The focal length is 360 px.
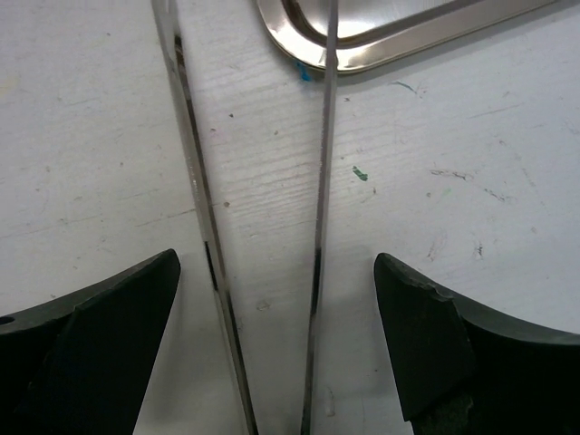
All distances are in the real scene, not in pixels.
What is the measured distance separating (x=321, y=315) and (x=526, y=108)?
0.438 ft

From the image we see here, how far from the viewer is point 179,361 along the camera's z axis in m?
0.159

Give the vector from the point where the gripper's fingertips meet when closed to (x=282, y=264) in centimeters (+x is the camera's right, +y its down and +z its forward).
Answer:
(0.3, 0.2, 1.1)

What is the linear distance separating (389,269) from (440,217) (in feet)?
0.148

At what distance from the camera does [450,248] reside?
0.159 m

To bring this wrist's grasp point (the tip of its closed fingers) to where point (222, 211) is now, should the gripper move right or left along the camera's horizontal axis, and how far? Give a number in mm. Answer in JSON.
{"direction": "left", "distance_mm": 25}

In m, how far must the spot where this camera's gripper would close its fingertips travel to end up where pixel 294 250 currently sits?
0.014

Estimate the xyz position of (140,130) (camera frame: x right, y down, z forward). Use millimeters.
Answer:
(-69, -43, 164)

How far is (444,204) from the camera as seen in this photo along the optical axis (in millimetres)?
160

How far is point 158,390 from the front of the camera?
159 millimetres

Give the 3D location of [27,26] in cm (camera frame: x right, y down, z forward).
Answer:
(-12.5, -9.3, 16.7)

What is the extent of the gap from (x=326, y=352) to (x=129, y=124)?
0.138 meters

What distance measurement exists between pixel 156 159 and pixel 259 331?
9.2 cm

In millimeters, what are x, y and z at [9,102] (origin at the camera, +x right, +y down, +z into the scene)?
(-133, -57, 166)

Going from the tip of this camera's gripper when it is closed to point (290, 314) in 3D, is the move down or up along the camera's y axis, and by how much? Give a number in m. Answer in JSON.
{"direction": "down", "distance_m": 0.024}

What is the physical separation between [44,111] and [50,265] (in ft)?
0.238

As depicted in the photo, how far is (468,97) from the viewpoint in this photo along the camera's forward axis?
16.2cm

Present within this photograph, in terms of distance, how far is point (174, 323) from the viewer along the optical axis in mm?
160

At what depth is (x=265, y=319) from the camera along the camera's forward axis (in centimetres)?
15.9

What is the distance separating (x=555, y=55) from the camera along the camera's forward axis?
16.2 centimetres

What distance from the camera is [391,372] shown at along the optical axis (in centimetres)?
15.7

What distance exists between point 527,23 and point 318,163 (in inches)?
4.61
